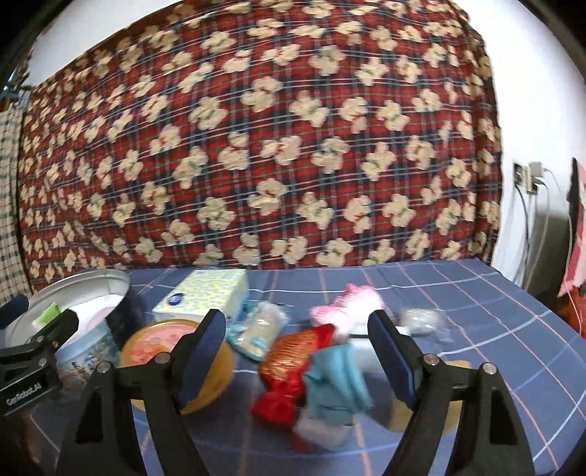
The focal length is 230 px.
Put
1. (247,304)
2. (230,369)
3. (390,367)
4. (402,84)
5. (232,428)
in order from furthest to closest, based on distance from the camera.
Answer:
1. (402,84)
2. (247,304)
3. (230,369)
4. (232,428)
5. (390,367)

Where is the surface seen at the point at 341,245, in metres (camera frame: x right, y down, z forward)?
(0.100, -0.016, 0.480)

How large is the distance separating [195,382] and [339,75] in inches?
20.26

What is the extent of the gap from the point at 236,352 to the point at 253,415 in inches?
3.79

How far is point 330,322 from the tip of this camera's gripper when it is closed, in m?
0.11

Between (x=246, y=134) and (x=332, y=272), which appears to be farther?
(x=332, y=272)

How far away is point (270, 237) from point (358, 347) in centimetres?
32.7

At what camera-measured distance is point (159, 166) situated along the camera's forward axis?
38.0 cm

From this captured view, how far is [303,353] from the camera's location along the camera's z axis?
0.19 metres

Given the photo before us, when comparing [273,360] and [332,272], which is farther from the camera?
[332,272]

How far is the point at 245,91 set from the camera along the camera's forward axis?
1.123 ft

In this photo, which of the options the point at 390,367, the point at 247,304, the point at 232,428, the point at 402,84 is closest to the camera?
the point at 390,367

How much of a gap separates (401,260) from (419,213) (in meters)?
0.12

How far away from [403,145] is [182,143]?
0.46 m

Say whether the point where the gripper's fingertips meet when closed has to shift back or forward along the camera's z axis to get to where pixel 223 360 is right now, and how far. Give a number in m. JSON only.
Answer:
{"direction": "forward", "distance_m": 0.046}

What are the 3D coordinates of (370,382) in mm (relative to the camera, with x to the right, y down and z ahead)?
(74, 130, 189)

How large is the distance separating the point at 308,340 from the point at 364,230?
0.33 metres

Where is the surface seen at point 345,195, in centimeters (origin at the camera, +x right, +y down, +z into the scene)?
(10.2, -11.6, 44.4)

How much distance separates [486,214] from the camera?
0.42 meters

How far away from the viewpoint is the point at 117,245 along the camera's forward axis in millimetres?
445

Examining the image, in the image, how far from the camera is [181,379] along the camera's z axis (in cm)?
6.2

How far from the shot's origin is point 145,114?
1.113 feet

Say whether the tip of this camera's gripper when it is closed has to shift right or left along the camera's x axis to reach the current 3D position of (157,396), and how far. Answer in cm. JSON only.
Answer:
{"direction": "left", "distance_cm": 4.4}

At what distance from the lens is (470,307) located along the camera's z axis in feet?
0.94

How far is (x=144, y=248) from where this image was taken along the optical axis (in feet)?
1.47

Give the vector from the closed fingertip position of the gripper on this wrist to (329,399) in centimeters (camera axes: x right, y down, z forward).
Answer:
(2.4, 7.2, 1.0)

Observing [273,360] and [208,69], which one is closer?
[273,360]
